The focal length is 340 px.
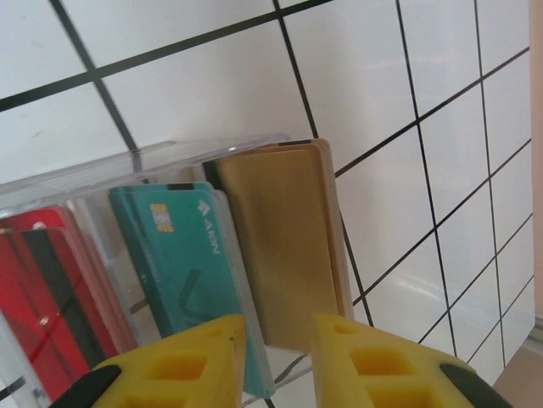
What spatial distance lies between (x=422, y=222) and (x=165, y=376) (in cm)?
26.5

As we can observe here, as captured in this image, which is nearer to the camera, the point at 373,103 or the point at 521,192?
the point at 373,103

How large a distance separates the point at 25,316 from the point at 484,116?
0.371 meters

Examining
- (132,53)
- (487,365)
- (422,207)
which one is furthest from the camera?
(487,365)

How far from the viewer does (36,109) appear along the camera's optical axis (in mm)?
127

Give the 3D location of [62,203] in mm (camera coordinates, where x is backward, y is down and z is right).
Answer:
(-94, -1, -59)

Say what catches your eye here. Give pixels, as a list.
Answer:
- clear tray (102, 174)

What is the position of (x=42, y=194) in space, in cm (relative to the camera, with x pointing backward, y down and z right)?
(-9.9, -0.4, -6.8)

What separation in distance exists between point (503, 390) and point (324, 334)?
56.9 centimetres

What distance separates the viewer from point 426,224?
0.952 feet

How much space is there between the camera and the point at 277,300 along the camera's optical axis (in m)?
0.134

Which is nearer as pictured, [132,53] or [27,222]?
[27,222]

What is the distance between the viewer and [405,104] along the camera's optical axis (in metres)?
0.247

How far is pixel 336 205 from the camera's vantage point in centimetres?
11.4

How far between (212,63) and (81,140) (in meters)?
0.070

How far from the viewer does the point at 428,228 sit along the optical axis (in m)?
0.292

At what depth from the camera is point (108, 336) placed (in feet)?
0.354

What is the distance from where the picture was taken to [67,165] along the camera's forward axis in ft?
0.445
